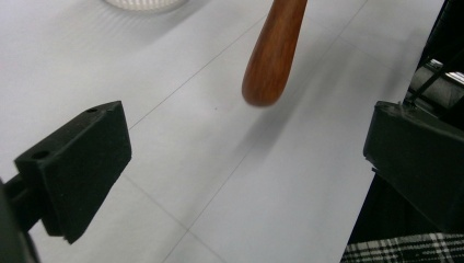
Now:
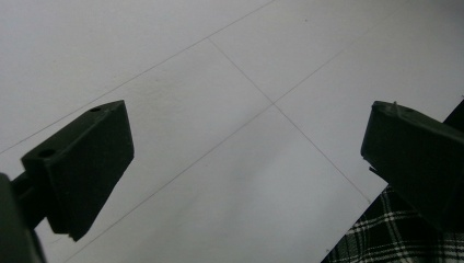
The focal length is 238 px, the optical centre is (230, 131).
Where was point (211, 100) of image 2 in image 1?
[111, 248]
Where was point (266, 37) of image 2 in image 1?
[173, 141]
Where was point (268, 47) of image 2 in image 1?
[176, 154]
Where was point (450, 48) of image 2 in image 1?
[356, 116]
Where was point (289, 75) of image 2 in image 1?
[203, 186]
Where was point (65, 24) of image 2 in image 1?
out of view
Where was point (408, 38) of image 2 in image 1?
[319, 111]
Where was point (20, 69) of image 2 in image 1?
out of view
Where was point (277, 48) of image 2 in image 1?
[187, 153]
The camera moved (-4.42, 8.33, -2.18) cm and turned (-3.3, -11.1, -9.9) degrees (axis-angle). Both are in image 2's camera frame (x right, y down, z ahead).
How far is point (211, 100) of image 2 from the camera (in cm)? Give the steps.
In image 1: (111, 248)
Lens distortion: small
Corrected for the turn = (111, 248) rotated by (3.3, 11.1, 9.9) degrees = (151, 207)
Shift in y = 207 − 100 = 107 px
Pixels from centre = 207 − 131 = 76 px
Depth = (focal length × move down − pixels from centre × move ahead) ÷ shift = (238 × 8.33 − 76 × (-2.18)) ÷ 107 = (1982.54 − (-165.68)) ÷ 107 = 2148.22 ÷ 107 = 20.1 cm
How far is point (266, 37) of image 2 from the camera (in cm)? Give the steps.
In image 1: (173, 141)
Lens distortion: small
Corrected for the turn = (173, 141) rotated by (3.3, 11.1, 9.9) degrees = (220, 121)
Shift in y = 121 − 37 = 84 px
Pixels from centre = 121 − 131 = -10 px
Depth = (focal length × move down − pixels from centre × move ahead) ÷ shift = (238 × 8.33 − (-10) × (-2.18)) ÷ 84 = (1982.54 − 21.8) ÷ 84 = 1960.74 ÷ 84 = 23.3 cm
